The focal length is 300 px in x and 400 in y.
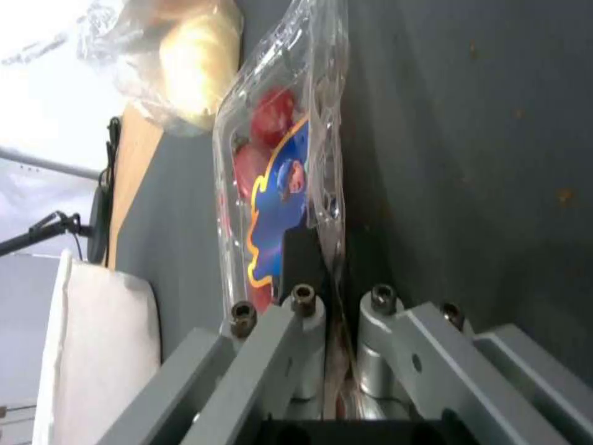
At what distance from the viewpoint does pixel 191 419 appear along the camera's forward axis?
0.07 m

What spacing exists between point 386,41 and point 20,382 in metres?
1.18

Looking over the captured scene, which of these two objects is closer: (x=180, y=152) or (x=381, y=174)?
(x=381, y=174)

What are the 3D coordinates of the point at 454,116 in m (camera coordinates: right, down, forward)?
(0.059, -0.030, 0.112)

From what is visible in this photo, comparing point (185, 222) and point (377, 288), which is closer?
point (377, 288)

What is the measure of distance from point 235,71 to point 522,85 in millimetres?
191

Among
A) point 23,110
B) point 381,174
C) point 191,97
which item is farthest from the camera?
point 23,110

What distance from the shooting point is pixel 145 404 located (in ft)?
0.21

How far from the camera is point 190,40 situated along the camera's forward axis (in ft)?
0.74

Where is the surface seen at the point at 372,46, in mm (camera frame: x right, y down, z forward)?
(37, -64, 146)

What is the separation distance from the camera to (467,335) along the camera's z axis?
3.20 inches

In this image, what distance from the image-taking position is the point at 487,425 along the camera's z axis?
5.6 centimetres

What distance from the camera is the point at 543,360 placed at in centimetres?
6.7

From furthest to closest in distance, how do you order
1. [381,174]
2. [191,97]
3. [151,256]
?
[151,256], [191,97], [381,174]

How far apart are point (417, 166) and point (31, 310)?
4.143ft

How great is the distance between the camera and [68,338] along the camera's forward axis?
257 mm

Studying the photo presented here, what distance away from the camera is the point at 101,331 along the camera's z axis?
0.920ft

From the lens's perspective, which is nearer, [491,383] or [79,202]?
[491,383]

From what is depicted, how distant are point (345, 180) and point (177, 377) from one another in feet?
0.34

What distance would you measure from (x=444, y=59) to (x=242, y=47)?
0.567ft

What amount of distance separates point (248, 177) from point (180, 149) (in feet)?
0.66

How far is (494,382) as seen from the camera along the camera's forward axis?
2.38 inches

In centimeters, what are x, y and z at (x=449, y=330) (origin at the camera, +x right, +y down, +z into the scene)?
(3.7, 1.9, 7.2)
